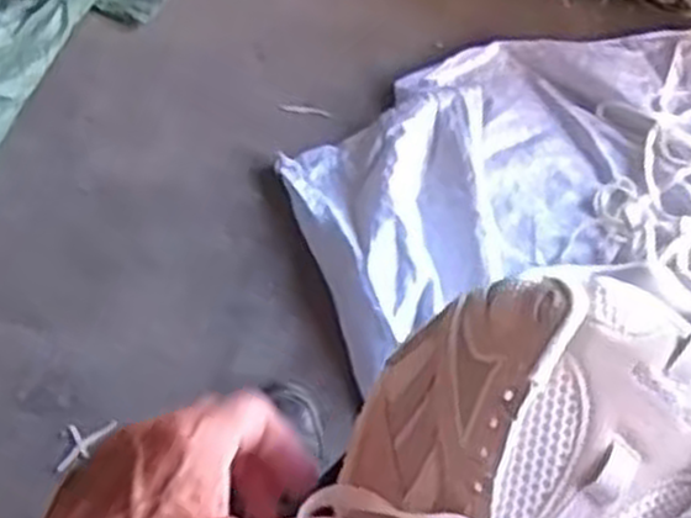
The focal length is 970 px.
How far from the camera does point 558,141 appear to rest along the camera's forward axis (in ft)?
3.68

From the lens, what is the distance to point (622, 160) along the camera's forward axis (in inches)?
43.20

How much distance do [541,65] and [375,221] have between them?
324mm

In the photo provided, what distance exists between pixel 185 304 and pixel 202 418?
2.321 ft

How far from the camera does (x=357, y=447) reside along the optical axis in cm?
40.4

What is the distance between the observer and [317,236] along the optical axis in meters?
0.99

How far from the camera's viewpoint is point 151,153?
1066 millimetres

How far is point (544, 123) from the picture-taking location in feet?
3.71

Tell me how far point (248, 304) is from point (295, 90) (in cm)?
28.9

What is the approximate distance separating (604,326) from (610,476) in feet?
0.18

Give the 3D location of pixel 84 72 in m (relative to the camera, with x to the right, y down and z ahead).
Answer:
(-0.295, -0.212, 1.062)

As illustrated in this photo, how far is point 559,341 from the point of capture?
36.8cm

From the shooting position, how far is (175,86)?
3.610ft

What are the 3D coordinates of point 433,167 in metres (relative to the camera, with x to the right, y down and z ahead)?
(0.089, -0.097, 1.045)

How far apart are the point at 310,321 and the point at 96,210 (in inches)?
10.34

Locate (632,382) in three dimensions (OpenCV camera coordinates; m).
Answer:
(0.102, 0.044, 0.382)

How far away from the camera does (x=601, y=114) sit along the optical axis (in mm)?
1135
